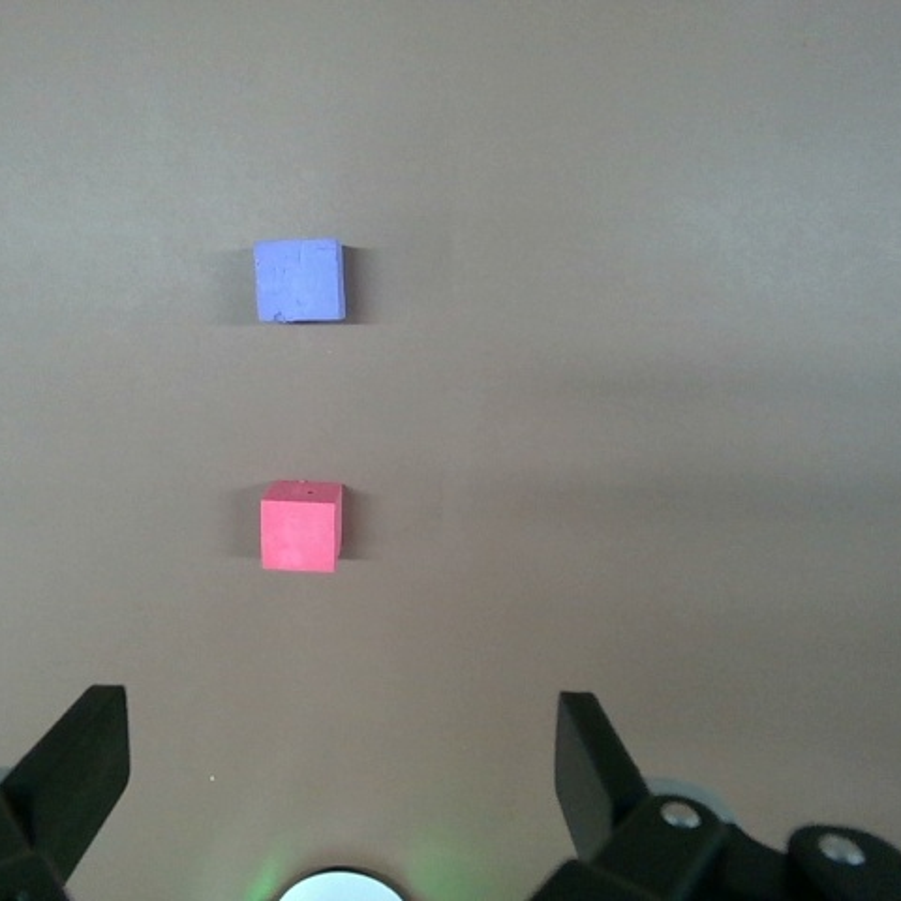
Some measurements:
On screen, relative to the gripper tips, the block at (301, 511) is higher.
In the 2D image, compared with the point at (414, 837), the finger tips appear higher.
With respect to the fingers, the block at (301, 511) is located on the left.
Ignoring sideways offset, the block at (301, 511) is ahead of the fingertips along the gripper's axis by 0.42 m.
